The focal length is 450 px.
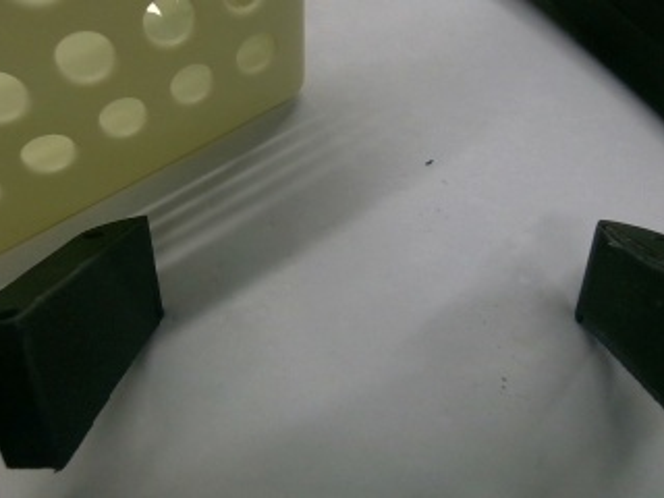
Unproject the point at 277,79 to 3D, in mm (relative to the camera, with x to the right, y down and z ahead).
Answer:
(-13, -40, 107)

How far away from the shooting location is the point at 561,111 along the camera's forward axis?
11.9 centimetres

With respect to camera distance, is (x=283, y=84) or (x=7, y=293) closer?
(x=7, y=293)

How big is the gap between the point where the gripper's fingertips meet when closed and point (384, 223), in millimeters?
11

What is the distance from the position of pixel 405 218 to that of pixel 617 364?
2.12 inches

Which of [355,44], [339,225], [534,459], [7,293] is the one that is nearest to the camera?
[7,293]

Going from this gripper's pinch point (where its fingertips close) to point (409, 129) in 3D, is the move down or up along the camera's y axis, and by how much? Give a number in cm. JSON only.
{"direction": "up", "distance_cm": 3.3}

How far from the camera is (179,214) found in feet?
0.344

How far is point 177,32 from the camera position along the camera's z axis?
8.1cm

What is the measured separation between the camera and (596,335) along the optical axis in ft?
0.287

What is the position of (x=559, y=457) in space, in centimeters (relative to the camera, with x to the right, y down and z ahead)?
(4.3, 4.0, 8.4)

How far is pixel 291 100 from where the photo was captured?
11.9 centimetres

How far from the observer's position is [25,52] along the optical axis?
69mm

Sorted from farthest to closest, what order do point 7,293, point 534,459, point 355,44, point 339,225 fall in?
point 355,44 > point 339,225 > point 534,459 > point 7,293

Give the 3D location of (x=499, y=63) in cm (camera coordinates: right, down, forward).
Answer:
(4.7, -5.3, 12.6)

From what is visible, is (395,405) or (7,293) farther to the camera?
(395,405)

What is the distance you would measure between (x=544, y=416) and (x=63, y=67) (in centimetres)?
10.7

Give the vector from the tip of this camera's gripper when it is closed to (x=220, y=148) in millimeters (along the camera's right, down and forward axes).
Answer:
(-40, -27, 1)

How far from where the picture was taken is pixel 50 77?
2.91 inches

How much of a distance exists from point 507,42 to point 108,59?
4.21 inches

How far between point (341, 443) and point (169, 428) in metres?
0.033

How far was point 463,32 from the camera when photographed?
13.1 cm

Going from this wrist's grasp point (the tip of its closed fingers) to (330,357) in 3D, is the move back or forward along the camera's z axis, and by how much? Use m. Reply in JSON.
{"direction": "back", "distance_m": 0.020}

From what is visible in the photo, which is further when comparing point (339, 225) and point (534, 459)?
point (339, 225)

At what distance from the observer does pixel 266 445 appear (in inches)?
3.35

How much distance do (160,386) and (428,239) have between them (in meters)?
0.065
